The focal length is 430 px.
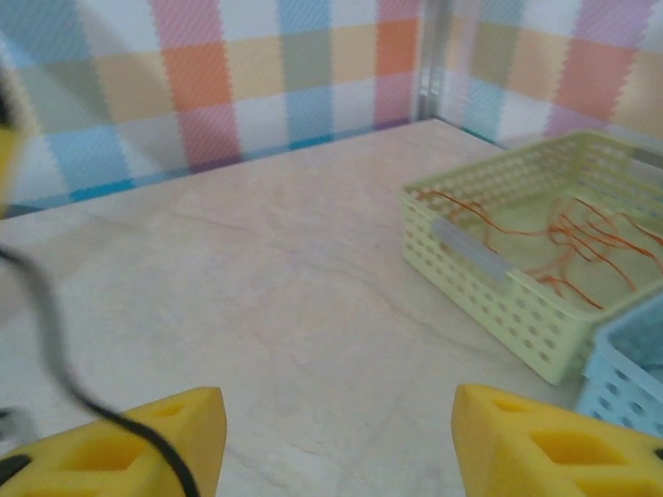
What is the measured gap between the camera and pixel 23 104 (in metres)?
0.537

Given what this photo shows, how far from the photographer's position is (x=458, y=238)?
1.102ft

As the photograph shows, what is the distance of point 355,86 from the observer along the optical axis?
74.9cm

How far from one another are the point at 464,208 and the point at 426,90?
42.6 cm

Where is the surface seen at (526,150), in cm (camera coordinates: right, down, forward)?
(21.8, -11.0, 47.5)

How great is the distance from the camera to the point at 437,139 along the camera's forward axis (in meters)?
0.708

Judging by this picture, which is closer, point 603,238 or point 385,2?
point 603,238

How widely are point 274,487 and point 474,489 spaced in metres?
0.224

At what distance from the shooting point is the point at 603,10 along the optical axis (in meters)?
0.514

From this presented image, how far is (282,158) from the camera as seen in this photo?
662 mm

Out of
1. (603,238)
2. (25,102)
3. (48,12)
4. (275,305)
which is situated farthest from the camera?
(25,102)

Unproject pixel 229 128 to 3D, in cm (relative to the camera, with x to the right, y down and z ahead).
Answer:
(-16.3, -19.1, 68.1)

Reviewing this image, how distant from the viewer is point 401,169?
623 mm

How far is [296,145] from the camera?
0.753 meters

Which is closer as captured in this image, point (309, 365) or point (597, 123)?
point (309, 365)

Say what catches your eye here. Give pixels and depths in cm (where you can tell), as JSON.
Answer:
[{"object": "green basket", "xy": [499, 277], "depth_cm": 31.0}, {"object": "black cable", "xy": [52, 345]}]

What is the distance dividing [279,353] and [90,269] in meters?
0.242

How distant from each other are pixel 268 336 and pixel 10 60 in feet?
1.542
